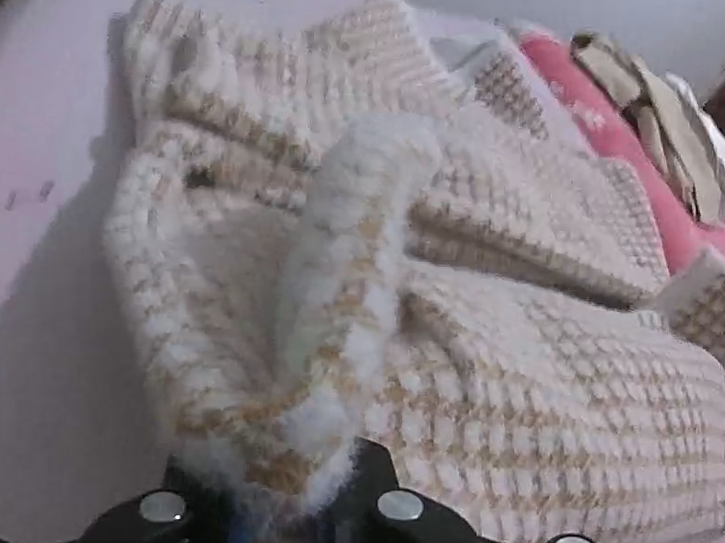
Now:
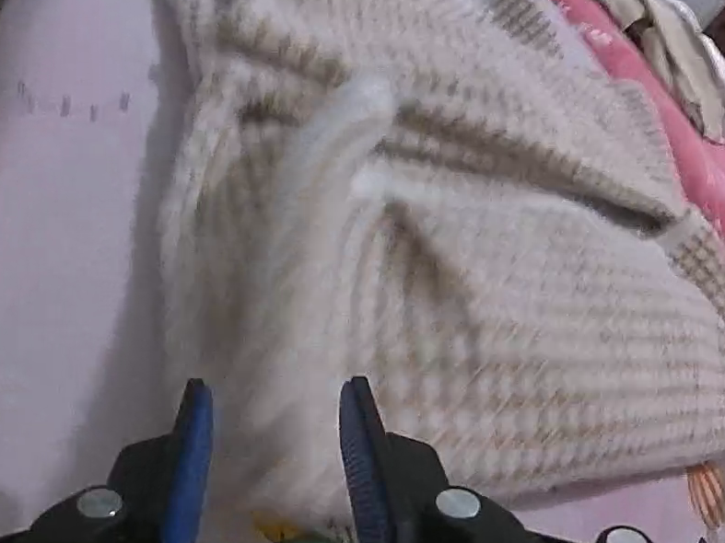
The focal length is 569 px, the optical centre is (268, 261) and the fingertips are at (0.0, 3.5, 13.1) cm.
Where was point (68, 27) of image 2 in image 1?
[14, 94]
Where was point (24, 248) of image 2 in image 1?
out of view
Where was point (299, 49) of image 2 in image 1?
[250, 122]
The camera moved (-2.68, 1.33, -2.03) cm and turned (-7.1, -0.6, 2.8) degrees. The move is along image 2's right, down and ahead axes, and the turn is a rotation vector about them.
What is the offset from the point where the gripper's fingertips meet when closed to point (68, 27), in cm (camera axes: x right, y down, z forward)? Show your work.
In image 1: (14, 94)
Lens distortion: too large to triangulate
Depth by eye ≈ 27.8 cm
Right of the camera ≈ -10.9 cm
Down from the camera ≈ -12.8 cm
From the fingertips = (right, down, depth) − fingertips = (-10.9, -12.8, 27.8) − (0.0, 3.5, 13.1) = (-10.9, -16.3, 14.7) cm
Would the fingertips close on that exact spot? no
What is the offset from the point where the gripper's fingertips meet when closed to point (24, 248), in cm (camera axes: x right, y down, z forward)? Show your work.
In image 1: out of view, so can't triangulate
Depth by eye ≈ 20.0 cm
Right of the camera ≈ -9.2 cm
Down from the camera ≈ -0.5 cm
From the fingertips = (right, down, depth) − fingertips = (-9.2, -0.5, 20.0) − (0.0, 3.5, 13.1) = (-9.2, -4.0, 6.9) cm
Would the fingertips close on that exact spot? no
